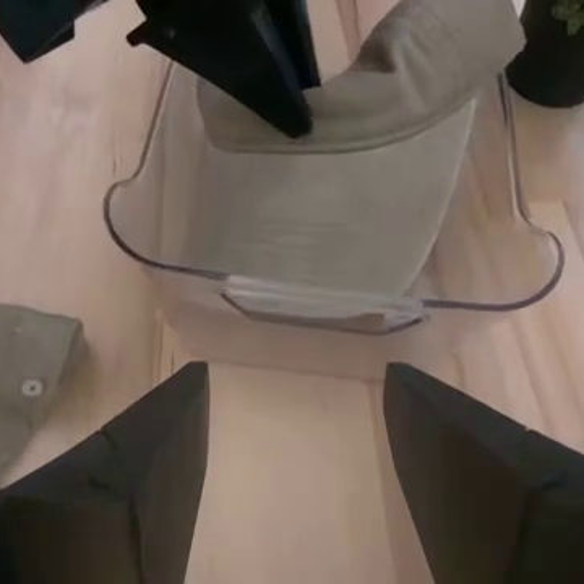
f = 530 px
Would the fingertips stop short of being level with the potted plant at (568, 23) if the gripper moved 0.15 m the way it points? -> yes
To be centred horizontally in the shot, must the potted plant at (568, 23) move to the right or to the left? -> left
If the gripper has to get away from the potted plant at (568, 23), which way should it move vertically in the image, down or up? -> down
